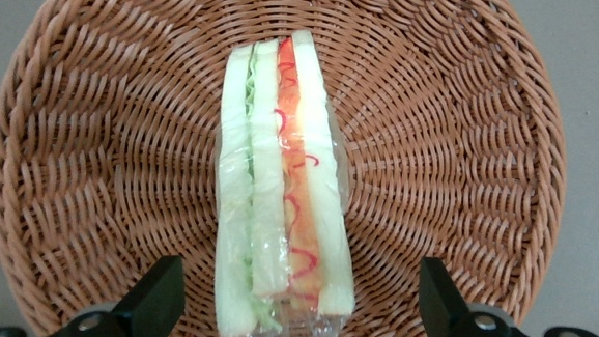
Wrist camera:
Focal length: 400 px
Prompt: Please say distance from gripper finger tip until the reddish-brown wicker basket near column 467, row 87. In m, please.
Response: 0.144

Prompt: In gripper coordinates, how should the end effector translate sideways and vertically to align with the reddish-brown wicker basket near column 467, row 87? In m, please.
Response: right: 0.092, up: 0.067

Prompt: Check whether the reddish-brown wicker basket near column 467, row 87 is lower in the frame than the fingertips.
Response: no

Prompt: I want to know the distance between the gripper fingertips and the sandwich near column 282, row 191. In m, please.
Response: 0.033

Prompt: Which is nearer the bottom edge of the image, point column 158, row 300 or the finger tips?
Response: point column 158, row 300

